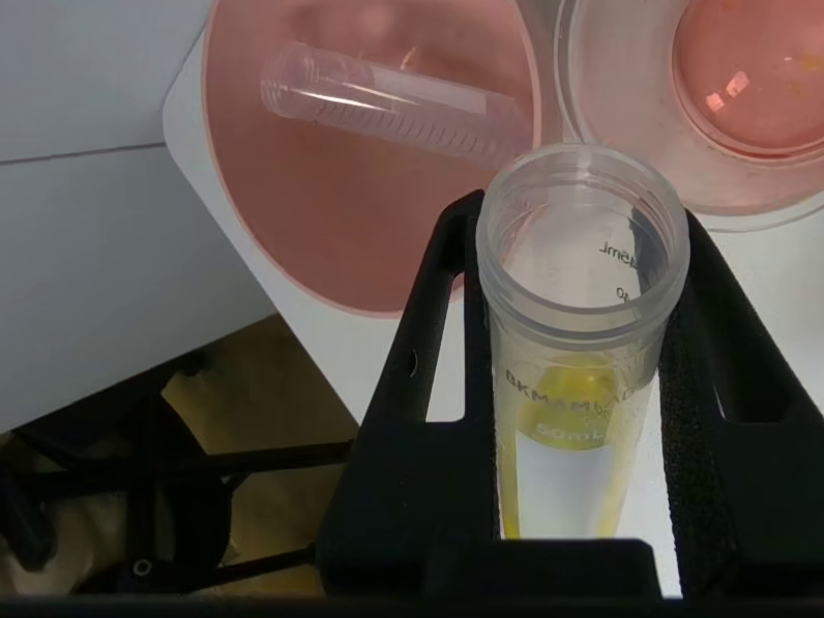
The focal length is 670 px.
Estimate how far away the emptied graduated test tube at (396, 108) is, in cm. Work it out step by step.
True size ≈ 2.9 cm
Endpoints: (388, 140), (406, 71)
Apparent size = √((406 - 388)² + (140 - 71)²) = 71 px
Distance = focal length · true size / apparent size = 670 · 2.9 / 71 = 27.4 cm
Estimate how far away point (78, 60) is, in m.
0.318
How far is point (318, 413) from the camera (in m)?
1.565
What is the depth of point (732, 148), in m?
0.254
